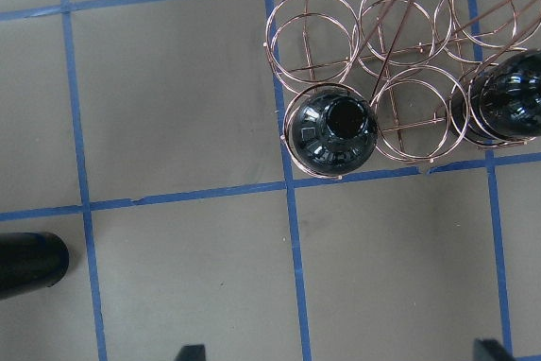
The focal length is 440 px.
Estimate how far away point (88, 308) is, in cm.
52.4
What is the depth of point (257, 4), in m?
0.515
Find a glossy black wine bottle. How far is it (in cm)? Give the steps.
Pixel: (532, 94)
Edge pixels: (533, 49), (538, 135)
Apparent span = sqrt((538 - 533)^2 + (135 - 49)^2) = 86 px
Actual span: about 7.0 cm
Depth = focal length * actual span / apparent span = 440 * 7.0 / 86 = 35.8 cm
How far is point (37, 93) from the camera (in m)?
0.519
